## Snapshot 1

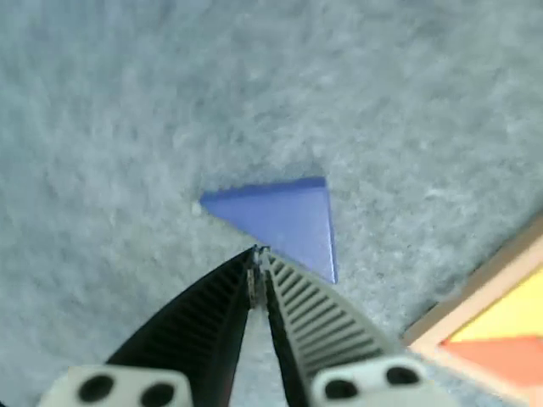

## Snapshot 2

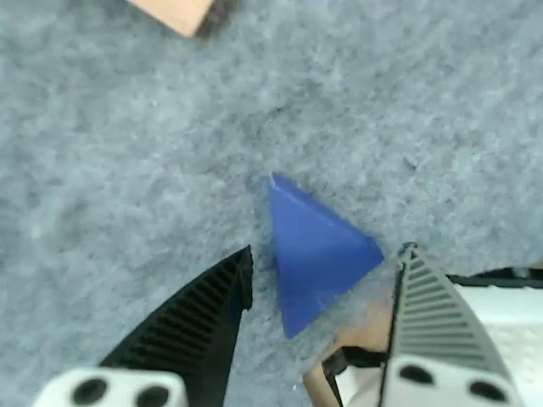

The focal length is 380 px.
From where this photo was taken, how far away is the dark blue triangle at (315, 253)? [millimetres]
116 millimetres
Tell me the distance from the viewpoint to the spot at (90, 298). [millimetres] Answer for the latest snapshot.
125 millimetres
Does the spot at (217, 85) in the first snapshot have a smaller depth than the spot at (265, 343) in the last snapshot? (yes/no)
yes
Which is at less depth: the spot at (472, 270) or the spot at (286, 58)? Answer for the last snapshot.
the spot at (286, 58)
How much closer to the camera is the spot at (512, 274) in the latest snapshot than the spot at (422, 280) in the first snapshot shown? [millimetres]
22 millimetres
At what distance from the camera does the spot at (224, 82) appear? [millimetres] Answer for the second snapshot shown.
96 millimetres
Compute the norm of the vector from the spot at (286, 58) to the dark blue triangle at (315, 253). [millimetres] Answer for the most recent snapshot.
56 millimetres
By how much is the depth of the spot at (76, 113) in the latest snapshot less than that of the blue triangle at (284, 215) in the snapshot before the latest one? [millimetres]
47 millimetres
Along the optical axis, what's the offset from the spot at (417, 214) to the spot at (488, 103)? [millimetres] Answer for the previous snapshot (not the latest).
-23 millimetres
